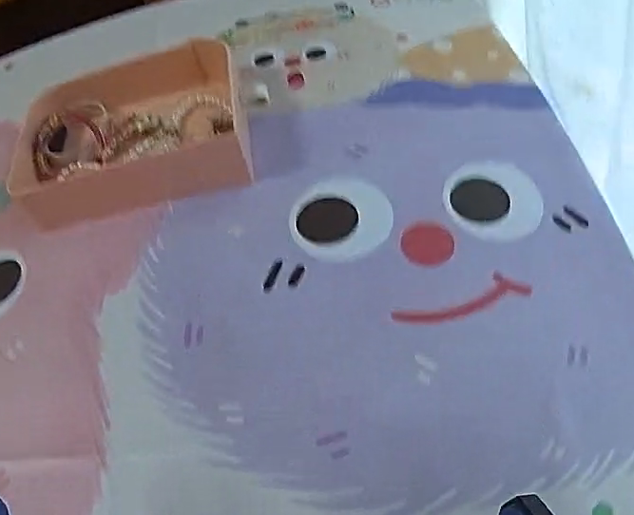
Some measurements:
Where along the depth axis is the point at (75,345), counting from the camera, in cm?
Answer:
35.0
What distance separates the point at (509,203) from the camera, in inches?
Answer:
14.6
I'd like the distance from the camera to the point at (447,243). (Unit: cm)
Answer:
35.8
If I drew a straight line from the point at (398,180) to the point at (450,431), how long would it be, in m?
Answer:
0.175
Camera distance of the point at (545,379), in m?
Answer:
0.299
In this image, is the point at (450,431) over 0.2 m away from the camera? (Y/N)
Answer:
Y.
